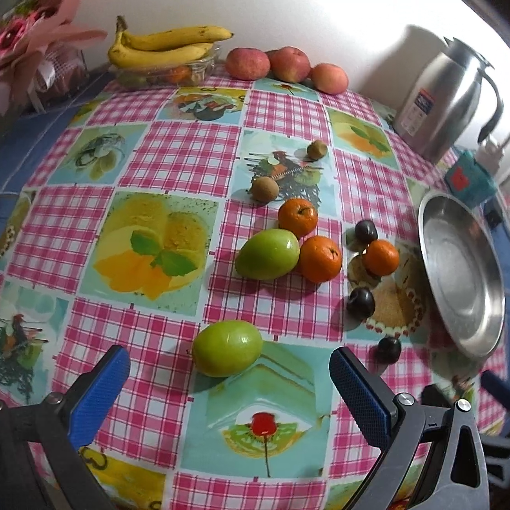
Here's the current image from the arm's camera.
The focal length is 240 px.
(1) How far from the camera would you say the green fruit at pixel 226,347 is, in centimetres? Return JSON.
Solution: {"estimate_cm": 15.1}
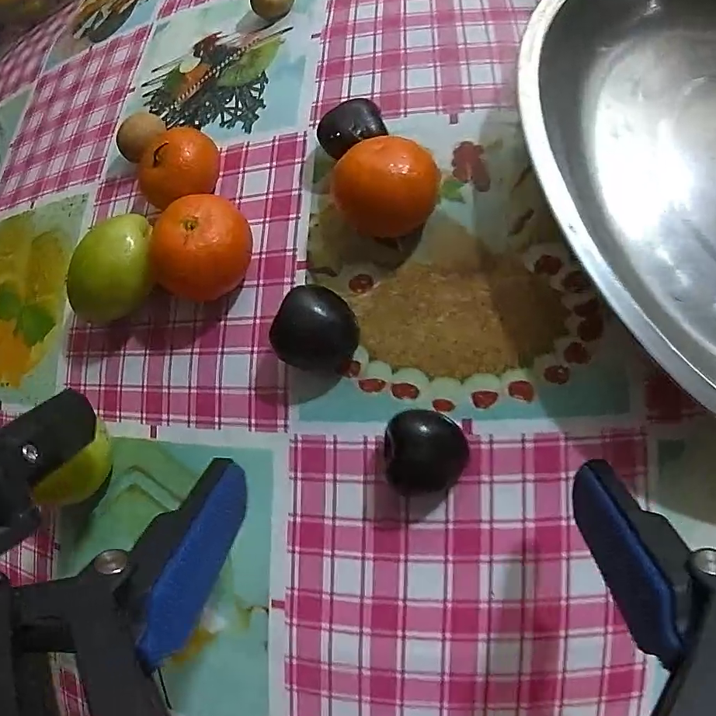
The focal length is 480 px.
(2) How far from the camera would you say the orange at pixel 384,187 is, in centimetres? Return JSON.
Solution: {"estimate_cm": 14.4}
